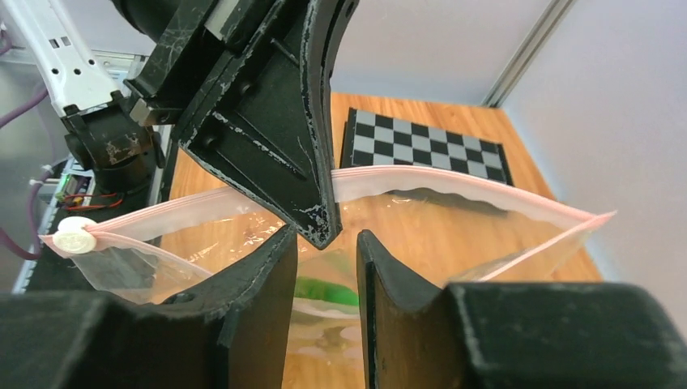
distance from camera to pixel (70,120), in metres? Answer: around 0.362 m
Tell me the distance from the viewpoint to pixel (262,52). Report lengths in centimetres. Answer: around 13.8 cm
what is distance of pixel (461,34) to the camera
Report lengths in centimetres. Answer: around 72.4 cm
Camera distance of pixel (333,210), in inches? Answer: around 6.4 in
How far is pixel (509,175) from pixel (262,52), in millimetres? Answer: around 608 mm
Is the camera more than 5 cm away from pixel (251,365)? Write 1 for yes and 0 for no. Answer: 1
